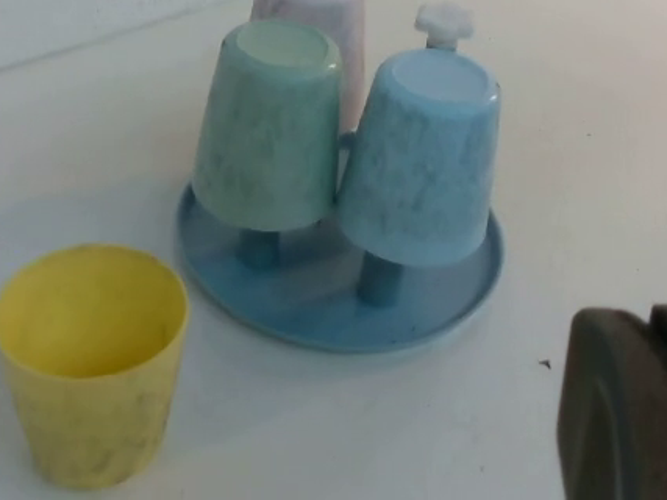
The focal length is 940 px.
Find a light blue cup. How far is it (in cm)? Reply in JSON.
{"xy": [417, 180], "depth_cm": 42.9}
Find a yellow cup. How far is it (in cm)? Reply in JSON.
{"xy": [91, 319], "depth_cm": 41.9}
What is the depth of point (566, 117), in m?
0.675
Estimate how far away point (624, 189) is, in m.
0.610
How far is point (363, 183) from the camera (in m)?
0.446
